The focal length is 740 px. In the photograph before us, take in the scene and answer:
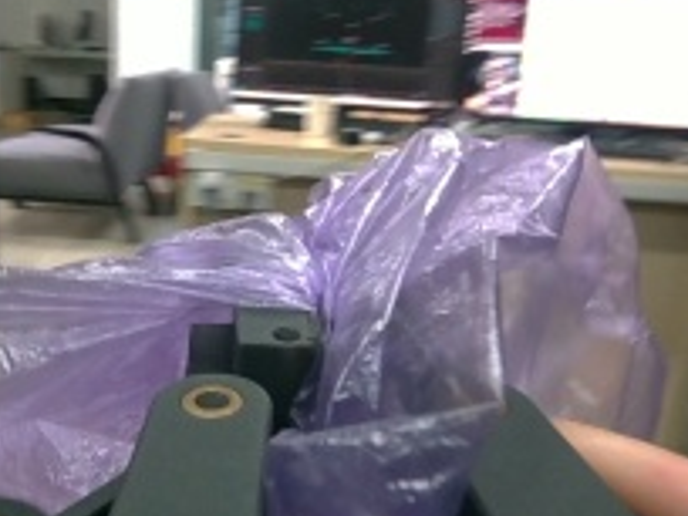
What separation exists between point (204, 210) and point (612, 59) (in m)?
1.076

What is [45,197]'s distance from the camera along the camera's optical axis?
10.141ft

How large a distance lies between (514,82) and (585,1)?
245 mm

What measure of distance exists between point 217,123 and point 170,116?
1978 mm

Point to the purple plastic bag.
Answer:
(392, 318)

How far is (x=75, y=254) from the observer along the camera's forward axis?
2895 millimetres

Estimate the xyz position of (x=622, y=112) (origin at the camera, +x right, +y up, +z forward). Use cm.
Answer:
(67.7, 36.1, 191.6)

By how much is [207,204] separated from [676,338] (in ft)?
3.502

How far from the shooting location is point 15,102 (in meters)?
4.623

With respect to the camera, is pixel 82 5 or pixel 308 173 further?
pixel 82 5

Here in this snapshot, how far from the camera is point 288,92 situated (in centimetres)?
189.2

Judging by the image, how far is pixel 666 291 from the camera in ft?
5.549

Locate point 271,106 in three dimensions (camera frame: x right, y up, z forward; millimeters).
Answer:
(-193, 396, 1896)

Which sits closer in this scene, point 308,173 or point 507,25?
point 308,173

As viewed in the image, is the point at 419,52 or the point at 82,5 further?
the point at 82,5

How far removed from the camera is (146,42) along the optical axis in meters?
4.436

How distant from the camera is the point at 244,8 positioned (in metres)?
1.827

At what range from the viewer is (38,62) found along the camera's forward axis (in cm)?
459.6
